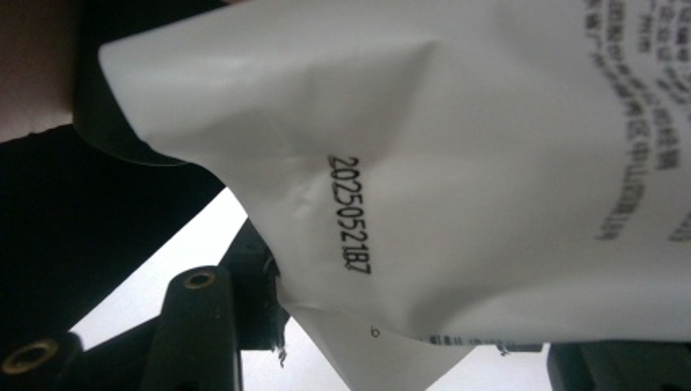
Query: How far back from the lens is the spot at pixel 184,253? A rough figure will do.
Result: 0.41 metres
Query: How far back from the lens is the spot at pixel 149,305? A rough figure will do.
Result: 0.34 metres
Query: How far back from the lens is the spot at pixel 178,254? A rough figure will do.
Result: 0.41 metres
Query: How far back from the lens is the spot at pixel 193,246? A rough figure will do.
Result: 0.42 metres
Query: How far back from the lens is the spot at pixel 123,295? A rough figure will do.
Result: 0.37 metres
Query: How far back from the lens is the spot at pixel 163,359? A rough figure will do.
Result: 0.05 metres
